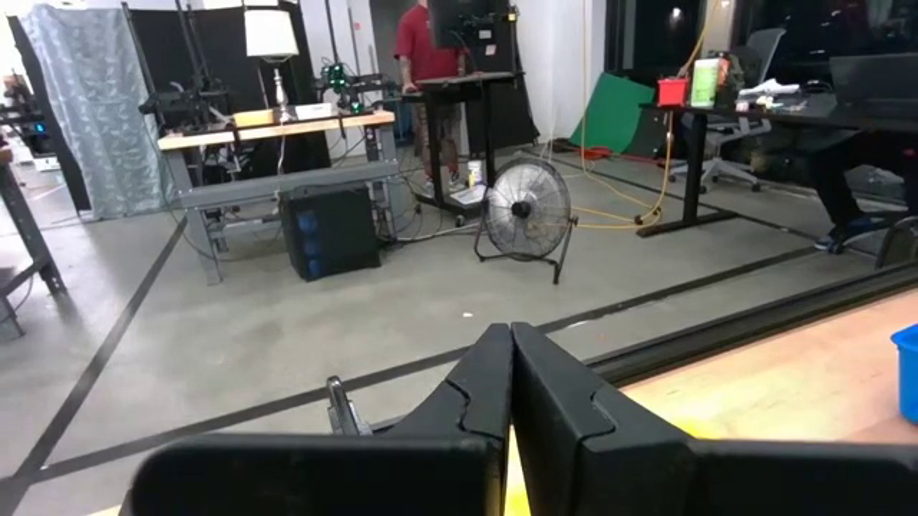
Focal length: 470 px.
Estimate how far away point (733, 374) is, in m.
0.35
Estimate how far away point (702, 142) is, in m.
2.58
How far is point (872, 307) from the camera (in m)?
0.42
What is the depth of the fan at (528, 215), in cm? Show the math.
Actual size ~ 50.6 cm
Opposite edges: (516, 258), (545, 162)
Size in pixels = sqrt((545 - 516)**2 + (258 - 162)**2) = 100 px
Depth = focal length * actual size / size in pixels = 470 * 50.6 / 100 = 237.8 cm
